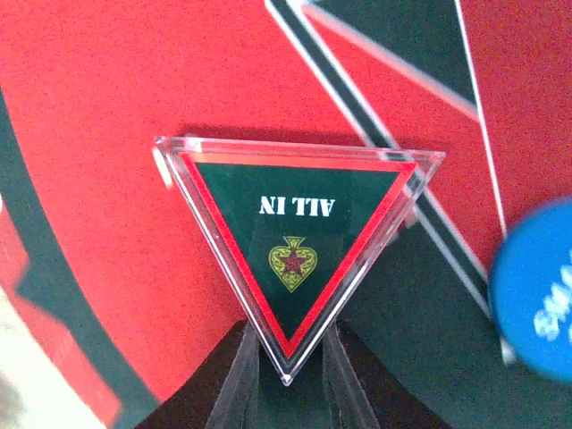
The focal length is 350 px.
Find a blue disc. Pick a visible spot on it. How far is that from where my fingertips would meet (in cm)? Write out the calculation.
Where the fingertips would meet: at (290, 340), depth ~ 9.5 cm
Blue disc: at (531, 274), depth ~ 9.1 cm
Ahead = object depth - fingertip depth = 9.1 - 9.5 = -0.4 cm
Right of the fingertips ~ 6.3 cm
Down from the fingertips ~ -1.9 cm
Distance = sqrt(ahead**2 + right**2 + down**2) = sqrt((-0.4)**2 + 6.3**2 + (-1.9)**2) = 6.6 cm
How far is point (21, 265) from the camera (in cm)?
9.6
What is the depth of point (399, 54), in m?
0.090
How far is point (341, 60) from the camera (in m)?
0.091
